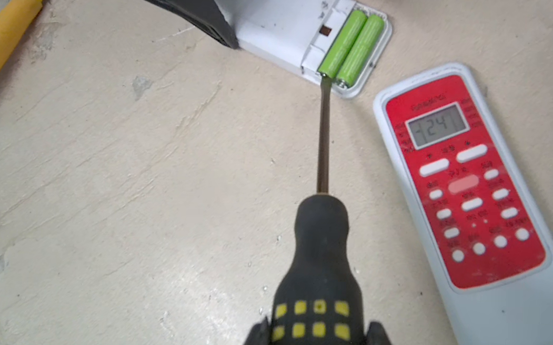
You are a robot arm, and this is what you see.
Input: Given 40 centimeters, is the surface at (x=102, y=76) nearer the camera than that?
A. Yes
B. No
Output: A
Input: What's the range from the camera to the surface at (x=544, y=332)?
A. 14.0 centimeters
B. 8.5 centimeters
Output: A
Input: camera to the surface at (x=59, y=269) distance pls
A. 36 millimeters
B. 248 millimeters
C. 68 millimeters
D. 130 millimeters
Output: B
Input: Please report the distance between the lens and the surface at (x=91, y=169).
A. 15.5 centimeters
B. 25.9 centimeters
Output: B
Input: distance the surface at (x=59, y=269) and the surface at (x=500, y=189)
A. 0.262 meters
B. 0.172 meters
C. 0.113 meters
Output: A
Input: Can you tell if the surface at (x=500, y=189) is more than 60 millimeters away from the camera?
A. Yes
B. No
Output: A
